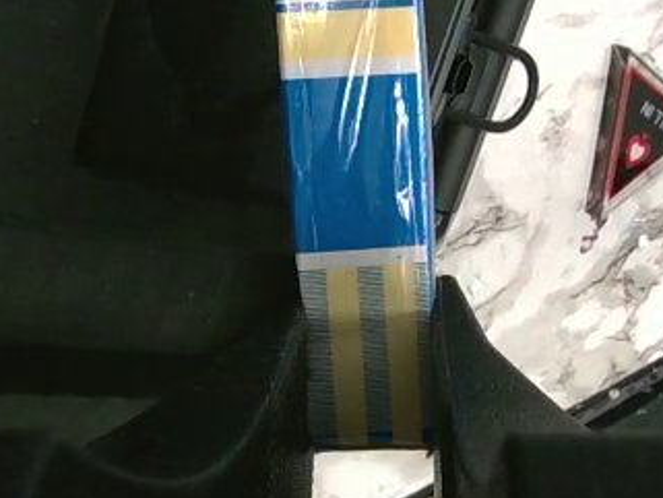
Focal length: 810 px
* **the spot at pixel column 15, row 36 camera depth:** 6.3 inches
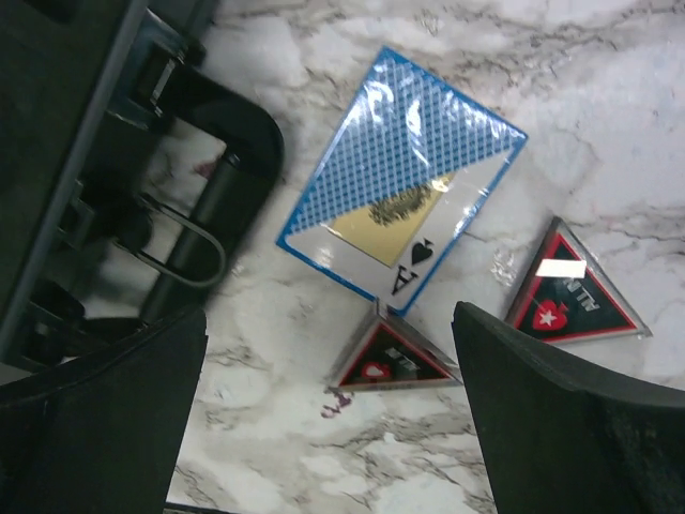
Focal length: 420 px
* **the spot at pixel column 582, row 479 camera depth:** 2.7 inches
